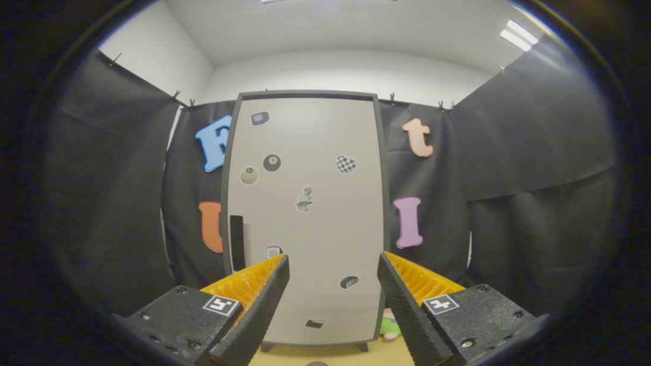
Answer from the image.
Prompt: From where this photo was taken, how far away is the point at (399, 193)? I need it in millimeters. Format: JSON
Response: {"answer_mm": 1123}

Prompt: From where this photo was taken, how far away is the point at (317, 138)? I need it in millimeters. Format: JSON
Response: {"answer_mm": 429}

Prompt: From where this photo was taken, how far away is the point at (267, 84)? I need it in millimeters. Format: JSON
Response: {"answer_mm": 1720}

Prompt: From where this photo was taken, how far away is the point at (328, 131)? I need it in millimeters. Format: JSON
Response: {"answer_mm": 434}

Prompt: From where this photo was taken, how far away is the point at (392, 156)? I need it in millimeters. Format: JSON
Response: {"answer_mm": 1157}

